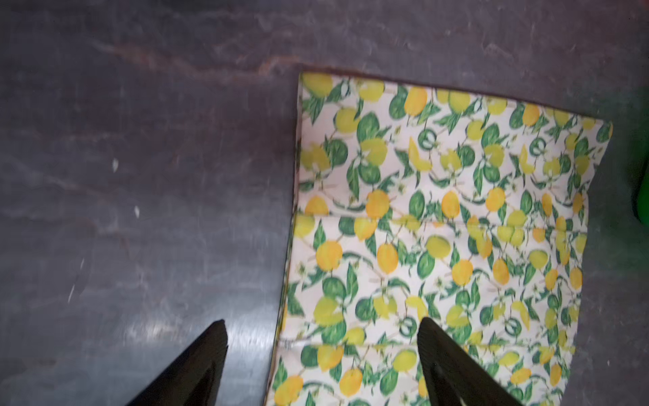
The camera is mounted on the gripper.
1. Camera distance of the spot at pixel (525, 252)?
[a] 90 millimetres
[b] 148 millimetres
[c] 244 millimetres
c
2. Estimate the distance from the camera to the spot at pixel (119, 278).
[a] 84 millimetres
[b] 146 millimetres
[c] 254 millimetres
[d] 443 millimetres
b
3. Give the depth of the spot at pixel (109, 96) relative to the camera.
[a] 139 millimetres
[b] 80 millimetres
a
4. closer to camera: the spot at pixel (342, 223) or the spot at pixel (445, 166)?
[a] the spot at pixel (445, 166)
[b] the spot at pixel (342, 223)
b
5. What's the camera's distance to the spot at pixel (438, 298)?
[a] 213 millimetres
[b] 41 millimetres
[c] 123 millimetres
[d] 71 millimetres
a
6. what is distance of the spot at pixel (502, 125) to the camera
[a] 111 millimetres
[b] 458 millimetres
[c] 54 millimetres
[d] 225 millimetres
d
